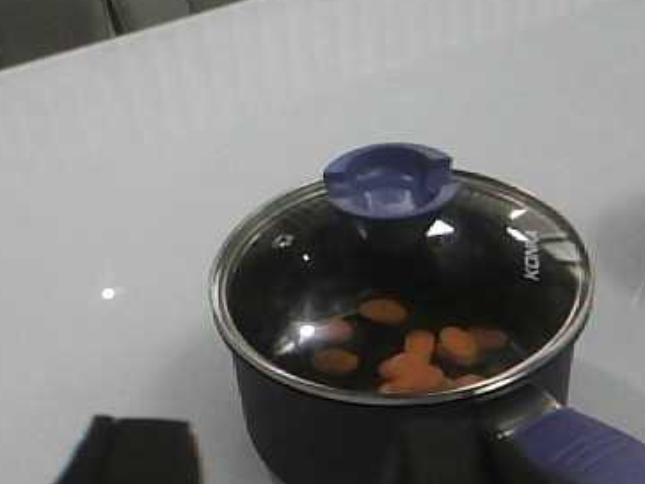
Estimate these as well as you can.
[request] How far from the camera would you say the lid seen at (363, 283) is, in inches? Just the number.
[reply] 16.0
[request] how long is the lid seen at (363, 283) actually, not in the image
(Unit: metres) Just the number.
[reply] 0.171
